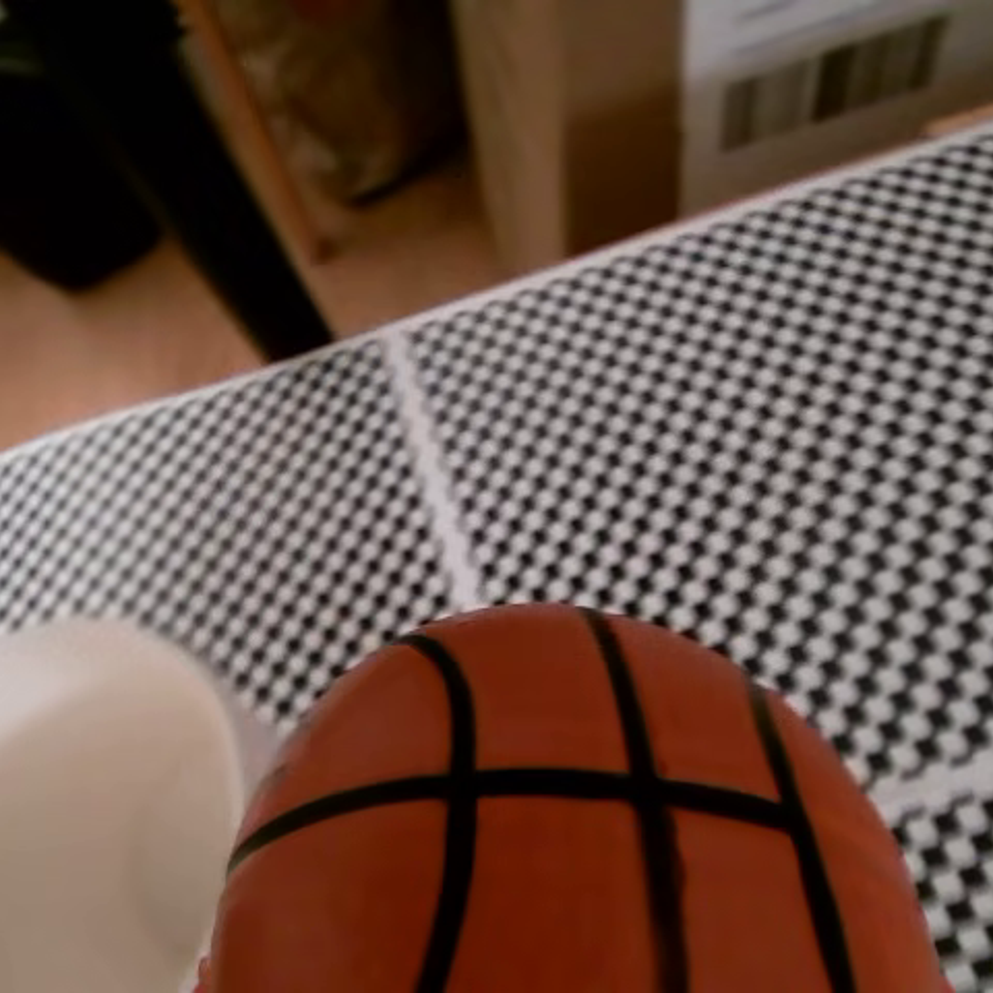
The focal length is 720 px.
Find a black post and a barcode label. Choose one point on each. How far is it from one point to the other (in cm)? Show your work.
Black post: at (108, 52), depth ≈ 19.9 cm
Barcode label: at (822, 87), depth ≈ 42.0 cm
Gap in the image plane ≈ 33.8 cm
Depth gap = 42.0 - 19.9 = 22.1 cm
Distance = √(gap in the image plane² + depth gap²) = √(33.8² + 22.1²) = 40.4 cm
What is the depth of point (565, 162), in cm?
43.6
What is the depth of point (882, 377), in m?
0.242
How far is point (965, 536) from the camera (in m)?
0.223
